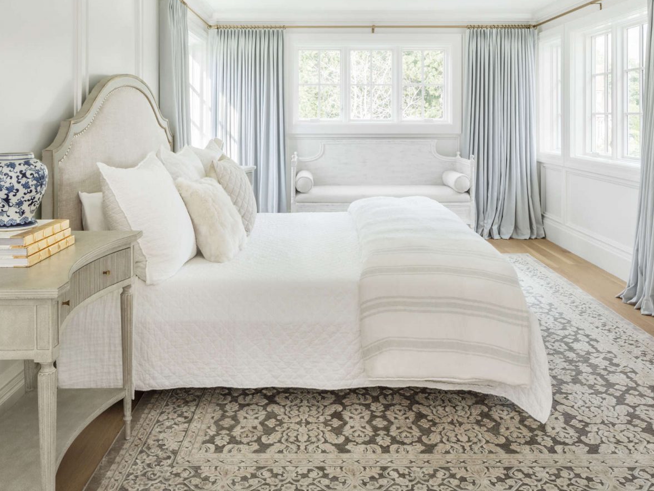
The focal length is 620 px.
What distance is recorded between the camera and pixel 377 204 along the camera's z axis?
13.1ft

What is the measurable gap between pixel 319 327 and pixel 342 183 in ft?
14.9

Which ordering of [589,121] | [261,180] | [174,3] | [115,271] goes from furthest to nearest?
[261,180] → [589,121] → [174,3] → [115,271]

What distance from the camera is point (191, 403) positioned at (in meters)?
2.64

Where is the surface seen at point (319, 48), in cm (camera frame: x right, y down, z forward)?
(-8, -218, 687)

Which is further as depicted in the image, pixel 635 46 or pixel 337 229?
pixel 635 46

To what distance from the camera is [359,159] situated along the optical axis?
6.96 metres

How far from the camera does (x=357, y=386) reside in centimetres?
258

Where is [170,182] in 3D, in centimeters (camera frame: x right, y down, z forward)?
(-74, -30, 290)

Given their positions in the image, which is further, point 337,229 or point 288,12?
point 288,12

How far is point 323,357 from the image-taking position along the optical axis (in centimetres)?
256

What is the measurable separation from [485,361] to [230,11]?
17.1 ft

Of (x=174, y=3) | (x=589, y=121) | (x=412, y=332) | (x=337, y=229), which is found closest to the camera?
(x=412, y=332)

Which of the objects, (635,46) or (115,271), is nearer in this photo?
(115,271)

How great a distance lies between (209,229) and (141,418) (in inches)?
35.7

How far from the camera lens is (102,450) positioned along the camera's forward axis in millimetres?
2238

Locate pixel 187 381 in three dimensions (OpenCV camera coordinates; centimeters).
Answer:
(-58, 57, 255)

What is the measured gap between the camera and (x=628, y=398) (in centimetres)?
276

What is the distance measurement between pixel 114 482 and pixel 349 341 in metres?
1.04

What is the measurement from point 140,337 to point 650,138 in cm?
353

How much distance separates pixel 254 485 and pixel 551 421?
1.25 meters

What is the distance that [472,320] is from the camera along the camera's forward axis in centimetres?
250

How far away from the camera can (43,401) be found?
1.53 m
